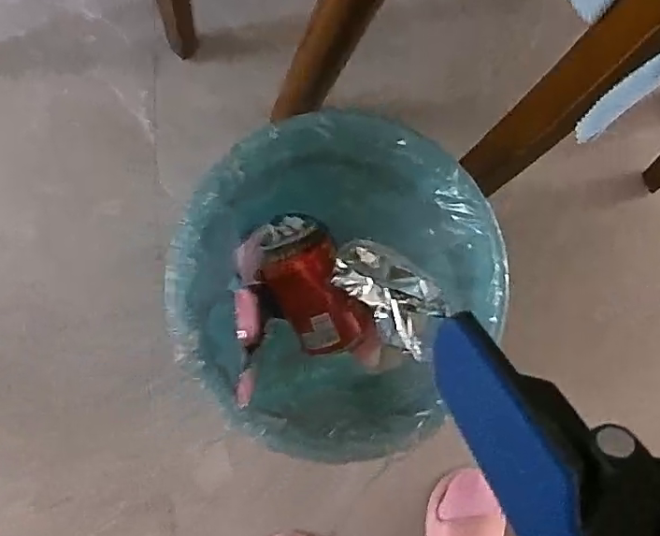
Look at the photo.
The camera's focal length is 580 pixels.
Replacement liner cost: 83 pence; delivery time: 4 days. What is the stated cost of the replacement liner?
The stated cost of the replacement liner is 83 pence.
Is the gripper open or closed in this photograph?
This cannot be determined, as only one of the gripper's jaws is clearly in view.
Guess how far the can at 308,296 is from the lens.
50.5 centimetres
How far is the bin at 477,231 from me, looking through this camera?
42.7 centimetres
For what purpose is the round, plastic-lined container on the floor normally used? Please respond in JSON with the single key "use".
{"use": "collecting rubbish"}
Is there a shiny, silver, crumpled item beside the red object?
Yes, there is.
